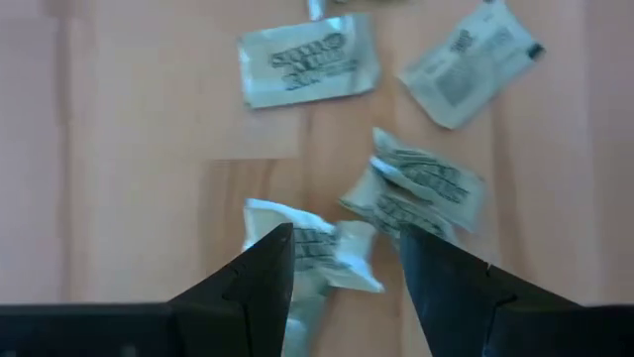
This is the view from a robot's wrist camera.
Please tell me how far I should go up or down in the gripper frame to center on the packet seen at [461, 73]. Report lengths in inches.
up: 2.0 inches
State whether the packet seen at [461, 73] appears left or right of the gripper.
right
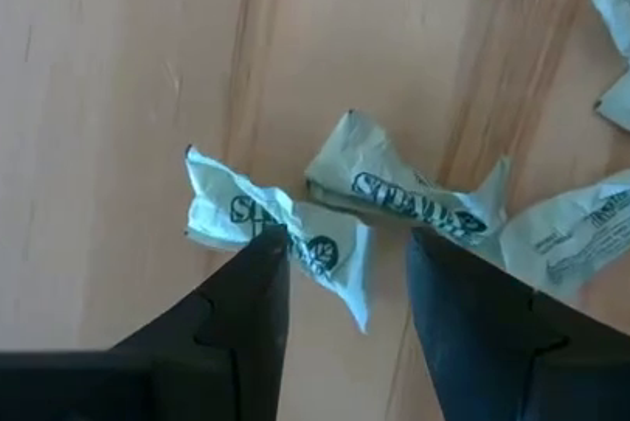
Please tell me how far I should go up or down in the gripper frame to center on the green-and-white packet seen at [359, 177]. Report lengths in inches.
up: 0.4 inches
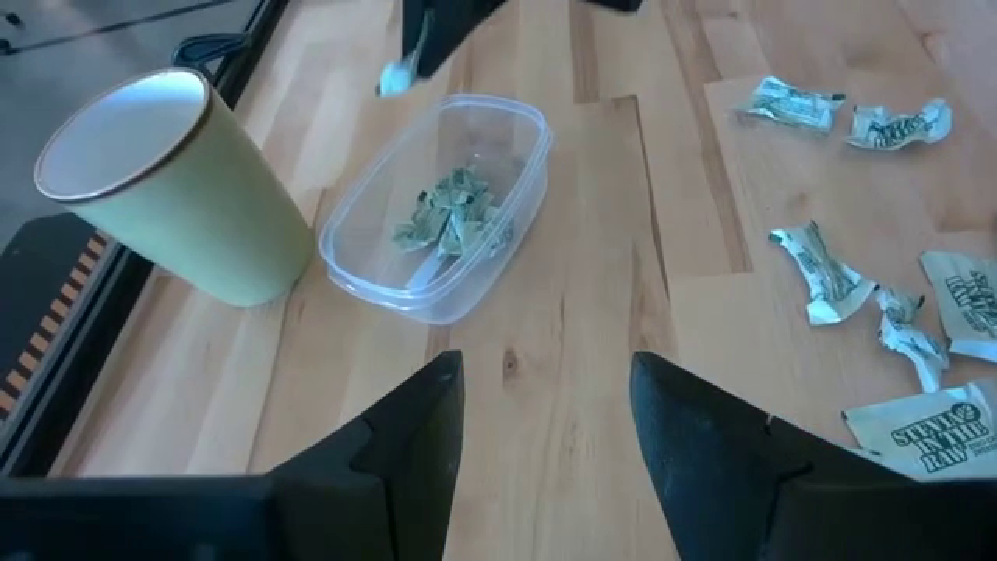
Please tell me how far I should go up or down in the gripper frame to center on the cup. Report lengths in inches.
up: 1.1 inches
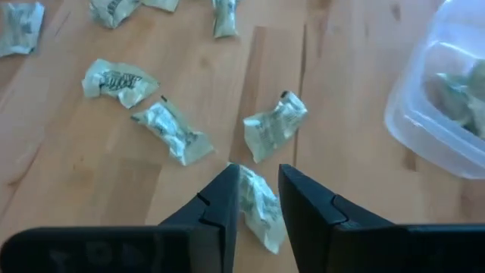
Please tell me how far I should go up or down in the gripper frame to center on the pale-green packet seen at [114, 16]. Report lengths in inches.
up: 3.0 inches
